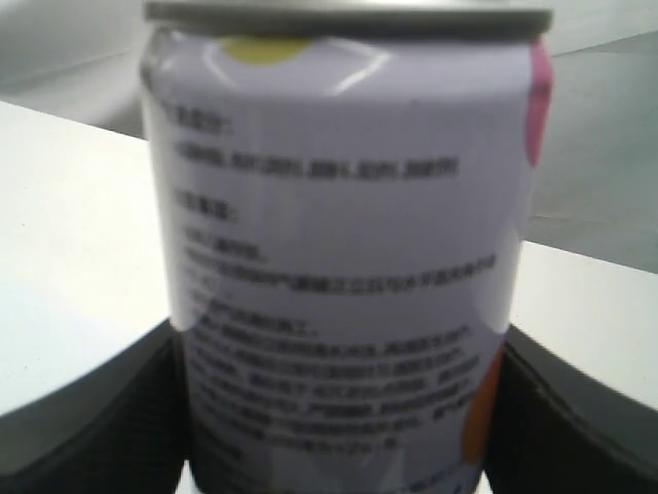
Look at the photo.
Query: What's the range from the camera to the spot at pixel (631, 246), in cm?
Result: 80.8
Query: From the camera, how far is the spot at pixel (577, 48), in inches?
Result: 27.4
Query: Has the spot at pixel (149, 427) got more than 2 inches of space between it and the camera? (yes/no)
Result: Yes
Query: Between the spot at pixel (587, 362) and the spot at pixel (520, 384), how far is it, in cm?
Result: 34.1
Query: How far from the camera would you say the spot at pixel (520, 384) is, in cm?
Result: 8.8
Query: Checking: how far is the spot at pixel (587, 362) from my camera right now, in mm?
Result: 380
